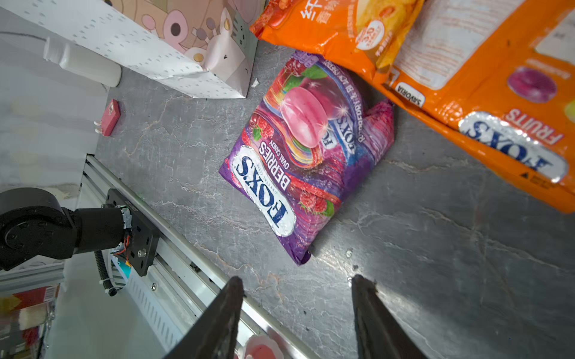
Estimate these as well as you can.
1. Along the image's horizontal axis, which side of the paper bag near 139,50 do the jaws fall on?
right
2. Would the purple packet be close enough for the gripper if its fingertips can move just 42 millimeters? (Y/N)
N.
3. Starting from the purple packet, which way in the image do you go to reach the paper bag near 139,50: up or down?
up
